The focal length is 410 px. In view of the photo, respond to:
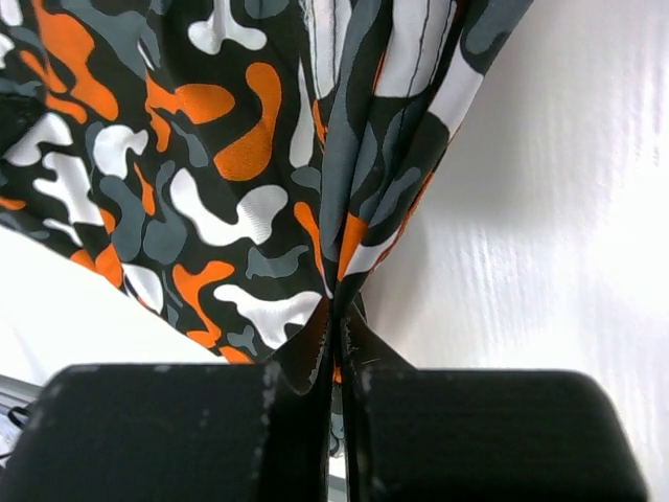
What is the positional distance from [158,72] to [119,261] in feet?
0.420

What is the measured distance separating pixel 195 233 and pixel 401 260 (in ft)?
0.363

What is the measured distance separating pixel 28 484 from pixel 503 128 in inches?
6.57

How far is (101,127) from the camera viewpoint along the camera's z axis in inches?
9.17

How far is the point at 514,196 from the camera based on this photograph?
16.8 centimetres

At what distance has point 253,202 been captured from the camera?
19.6 cm

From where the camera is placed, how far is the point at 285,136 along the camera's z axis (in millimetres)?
185

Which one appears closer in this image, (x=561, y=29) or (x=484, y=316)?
(x=561, y=29)

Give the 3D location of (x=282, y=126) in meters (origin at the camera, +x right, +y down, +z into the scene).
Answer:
(-0.023, -0.054, 0.184)

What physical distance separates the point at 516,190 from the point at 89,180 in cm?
24.2

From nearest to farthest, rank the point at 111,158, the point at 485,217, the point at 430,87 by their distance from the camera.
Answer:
the point at 430,87, the point at 485,217, the point at 111,158

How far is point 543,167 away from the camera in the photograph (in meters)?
0.160

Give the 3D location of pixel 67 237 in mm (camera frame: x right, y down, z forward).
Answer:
(-180, -5, 276)

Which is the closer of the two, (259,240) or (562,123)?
(562,123)

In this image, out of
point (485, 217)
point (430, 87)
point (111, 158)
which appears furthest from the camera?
point (111, 158)

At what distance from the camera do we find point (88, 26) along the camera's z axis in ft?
0.673

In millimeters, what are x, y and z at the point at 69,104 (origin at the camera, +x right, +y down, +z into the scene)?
(-152, -81, 236)

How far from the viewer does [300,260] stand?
20.0 cm

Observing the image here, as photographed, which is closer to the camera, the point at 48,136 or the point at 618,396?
the point at 618,396

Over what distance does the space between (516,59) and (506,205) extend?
0.184 feet

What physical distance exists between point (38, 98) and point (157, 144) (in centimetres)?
9.0

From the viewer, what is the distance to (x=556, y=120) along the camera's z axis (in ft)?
0.494

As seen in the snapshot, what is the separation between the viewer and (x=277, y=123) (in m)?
0.185
